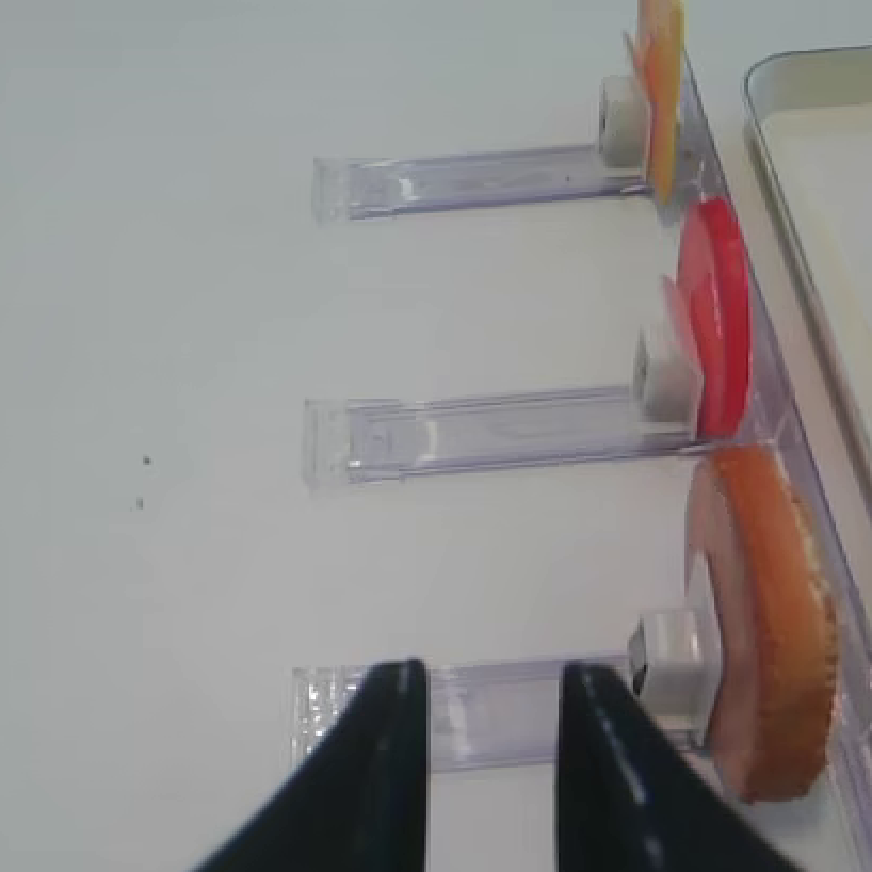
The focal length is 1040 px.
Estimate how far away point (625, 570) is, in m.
0.368
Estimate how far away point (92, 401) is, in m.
0.443
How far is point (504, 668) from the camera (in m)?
0.351
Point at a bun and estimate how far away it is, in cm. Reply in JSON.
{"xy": [747, 517], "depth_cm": 26.4}
